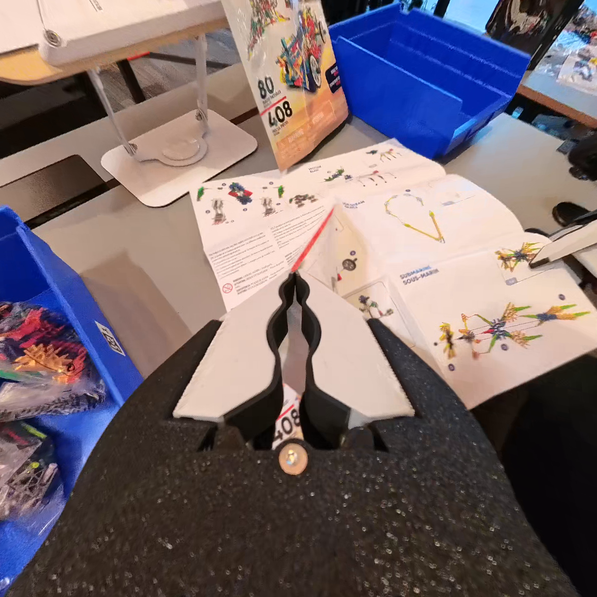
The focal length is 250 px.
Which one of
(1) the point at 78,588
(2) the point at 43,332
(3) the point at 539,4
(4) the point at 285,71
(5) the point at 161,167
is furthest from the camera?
(3) the point at 539,4

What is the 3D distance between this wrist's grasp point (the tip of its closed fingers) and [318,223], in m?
0.24

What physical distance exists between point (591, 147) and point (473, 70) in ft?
1.05

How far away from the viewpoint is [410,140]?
0.44 metres

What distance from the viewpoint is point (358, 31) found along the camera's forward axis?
47.6 centimetres

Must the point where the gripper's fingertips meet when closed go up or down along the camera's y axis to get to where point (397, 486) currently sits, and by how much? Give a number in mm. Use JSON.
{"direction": "down", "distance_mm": 51}

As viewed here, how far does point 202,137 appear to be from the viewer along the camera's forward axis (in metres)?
0.45

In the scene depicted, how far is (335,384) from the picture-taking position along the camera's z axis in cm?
7.1

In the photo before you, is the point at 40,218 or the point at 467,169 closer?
the point at 40,218

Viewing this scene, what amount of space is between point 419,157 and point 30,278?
23.33 inches

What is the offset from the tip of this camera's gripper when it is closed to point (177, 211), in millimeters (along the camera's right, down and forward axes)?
(-182, -115, 226)

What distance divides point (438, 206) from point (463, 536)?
0.39 metres

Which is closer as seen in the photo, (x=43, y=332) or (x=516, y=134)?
(x=43, y=332)

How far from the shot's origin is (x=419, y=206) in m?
0.35

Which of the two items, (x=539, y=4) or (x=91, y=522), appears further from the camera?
(x=539, y=4)

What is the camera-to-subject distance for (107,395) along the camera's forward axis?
0.25 m

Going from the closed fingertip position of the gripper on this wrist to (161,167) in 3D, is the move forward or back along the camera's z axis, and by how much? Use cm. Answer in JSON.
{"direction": "forward", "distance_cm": 25.9}

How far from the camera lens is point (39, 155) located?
1.371 ft

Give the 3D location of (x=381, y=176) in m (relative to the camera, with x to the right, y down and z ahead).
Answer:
(0.138, -0.202, 0.413)

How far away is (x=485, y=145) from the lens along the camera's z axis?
476mm

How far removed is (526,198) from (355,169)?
0.29 metres

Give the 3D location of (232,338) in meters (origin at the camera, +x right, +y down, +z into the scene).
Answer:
(-0.023, 0.014, 0.087)

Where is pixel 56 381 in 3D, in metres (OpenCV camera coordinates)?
(-0.211, 0.072, 0.218)

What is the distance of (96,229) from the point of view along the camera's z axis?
0.36 metres

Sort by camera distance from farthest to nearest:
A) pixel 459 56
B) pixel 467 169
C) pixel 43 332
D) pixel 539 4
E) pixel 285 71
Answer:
pixel 539 4
pixel 459 56
pixel 467 169
pixel 285 71
pixel 43 332

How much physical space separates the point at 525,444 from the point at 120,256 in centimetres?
50.5

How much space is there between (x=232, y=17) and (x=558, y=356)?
1.636ft
